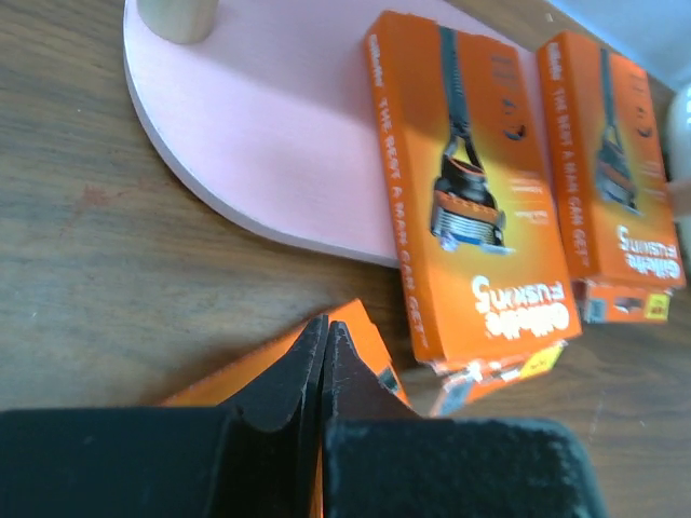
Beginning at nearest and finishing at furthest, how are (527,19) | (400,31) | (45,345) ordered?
(45,345) → (400,31) → (527,19)

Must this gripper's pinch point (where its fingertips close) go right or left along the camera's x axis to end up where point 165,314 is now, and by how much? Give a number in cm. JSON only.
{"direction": "left", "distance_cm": 7.4}

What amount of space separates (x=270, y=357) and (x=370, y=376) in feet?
0.306

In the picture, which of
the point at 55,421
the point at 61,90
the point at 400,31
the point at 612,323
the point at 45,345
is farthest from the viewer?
the point at 612,323

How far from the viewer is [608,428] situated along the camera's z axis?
1.011 feet

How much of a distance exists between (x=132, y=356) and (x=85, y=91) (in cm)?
12.0

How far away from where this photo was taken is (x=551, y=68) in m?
0.292

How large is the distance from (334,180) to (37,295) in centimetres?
13.3

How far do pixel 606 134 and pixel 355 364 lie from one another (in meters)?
0.275

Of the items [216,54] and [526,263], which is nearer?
[216,54]

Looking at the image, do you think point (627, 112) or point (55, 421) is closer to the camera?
point (55, 421)

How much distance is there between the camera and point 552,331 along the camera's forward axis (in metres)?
0.220

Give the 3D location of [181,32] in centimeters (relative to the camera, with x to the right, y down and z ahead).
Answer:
(-7.2, -9.7, 17.5)

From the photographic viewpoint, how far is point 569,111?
278 millimetres

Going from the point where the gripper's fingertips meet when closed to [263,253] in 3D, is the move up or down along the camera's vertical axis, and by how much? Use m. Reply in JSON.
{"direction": "up", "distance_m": 0.029}

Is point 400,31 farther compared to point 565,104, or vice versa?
point 565,104

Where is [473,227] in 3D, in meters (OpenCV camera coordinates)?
(0.061, -0.018, 0.211)

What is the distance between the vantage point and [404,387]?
9.18 inches

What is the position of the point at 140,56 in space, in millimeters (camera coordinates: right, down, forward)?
(-88, -85, 173)

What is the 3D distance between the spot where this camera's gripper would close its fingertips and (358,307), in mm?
54

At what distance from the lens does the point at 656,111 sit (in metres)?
0.440

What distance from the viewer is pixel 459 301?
0.195 meters

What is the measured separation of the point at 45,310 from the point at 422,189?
0.168 metres

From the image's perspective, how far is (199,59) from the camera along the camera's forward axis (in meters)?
0.184

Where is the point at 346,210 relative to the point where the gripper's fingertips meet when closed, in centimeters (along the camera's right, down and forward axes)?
(0.5, -4.9, 5.7)

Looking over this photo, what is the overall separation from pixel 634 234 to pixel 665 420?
177 mm

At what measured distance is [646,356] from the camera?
34.9 cm
